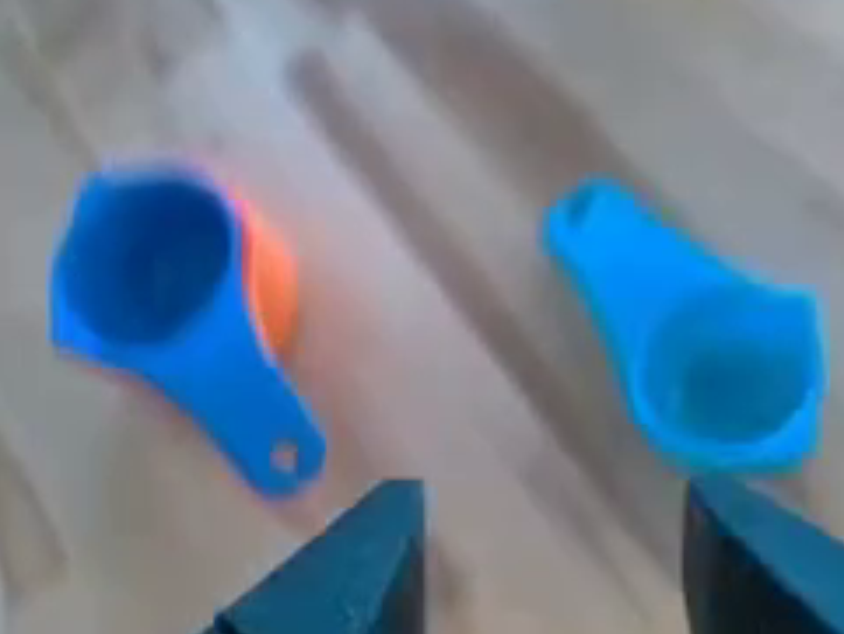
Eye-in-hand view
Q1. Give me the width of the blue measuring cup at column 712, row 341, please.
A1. 0.06 m.

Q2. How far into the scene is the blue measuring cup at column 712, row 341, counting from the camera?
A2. 0.38 m.

